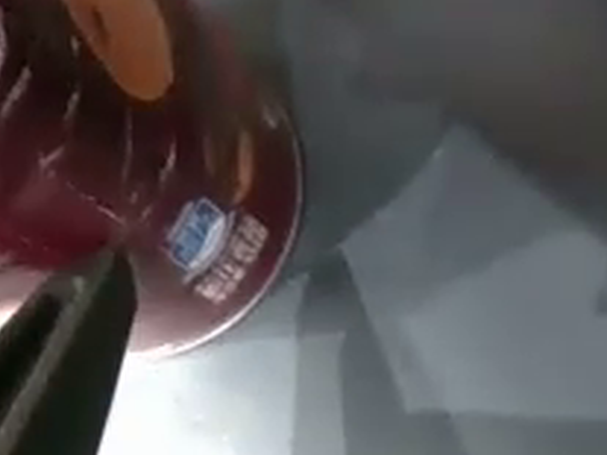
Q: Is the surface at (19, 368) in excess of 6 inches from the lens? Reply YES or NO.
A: NO
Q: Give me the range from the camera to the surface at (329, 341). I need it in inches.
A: Estimated at 8.0 inches.
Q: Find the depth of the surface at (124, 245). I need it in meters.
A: About 0.146 meters.
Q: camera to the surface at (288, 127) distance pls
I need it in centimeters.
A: It's 20.5 centimeters away.
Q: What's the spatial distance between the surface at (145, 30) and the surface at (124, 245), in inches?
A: 1.2 inches
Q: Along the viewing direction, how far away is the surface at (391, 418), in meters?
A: Roughly 0.196 meters from the viewpoint.
